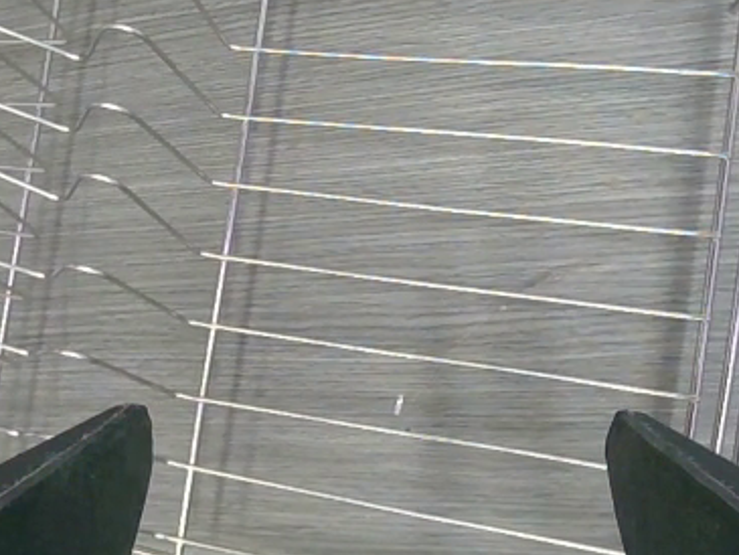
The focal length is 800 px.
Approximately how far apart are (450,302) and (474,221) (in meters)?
0.035

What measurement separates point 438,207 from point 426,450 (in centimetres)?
10.3

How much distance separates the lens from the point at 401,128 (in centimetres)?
34.6

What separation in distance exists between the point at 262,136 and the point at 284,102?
1.8 centimetres

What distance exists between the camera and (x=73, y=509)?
0.370 feet

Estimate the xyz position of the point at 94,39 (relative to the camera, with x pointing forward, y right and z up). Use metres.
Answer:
(0.396, -0.134, 0.115)

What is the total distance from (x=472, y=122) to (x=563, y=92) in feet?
0.129

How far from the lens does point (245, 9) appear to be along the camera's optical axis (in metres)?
0.378

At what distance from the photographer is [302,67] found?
1.202 feet

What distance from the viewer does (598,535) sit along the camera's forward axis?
30.5 cm

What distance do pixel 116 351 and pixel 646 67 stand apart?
26.6 centimetres

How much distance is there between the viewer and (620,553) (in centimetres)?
29.2

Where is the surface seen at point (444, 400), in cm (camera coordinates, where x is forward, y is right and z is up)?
(32.9, 3.1, -5.1)

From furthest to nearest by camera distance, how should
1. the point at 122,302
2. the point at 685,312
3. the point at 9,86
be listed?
1. the point at 9,86
2. the point at 122,302
3. the point at 685,312

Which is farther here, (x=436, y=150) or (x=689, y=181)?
(x=436, y=150)

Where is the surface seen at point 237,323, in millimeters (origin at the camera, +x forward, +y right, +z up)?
(360, -59, -21)

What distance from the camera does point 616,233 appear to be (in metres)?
0.317

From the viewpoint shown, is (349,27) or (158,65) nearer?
(349,27)

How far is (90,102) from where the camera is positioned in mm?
397

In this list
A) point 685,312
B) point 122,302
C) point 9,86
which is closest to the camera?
point 685,312

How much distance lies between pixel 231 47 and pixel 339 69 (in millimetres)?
54

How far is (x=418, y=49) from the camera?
13.83 inches

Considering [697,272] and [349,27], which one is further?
[349,27]
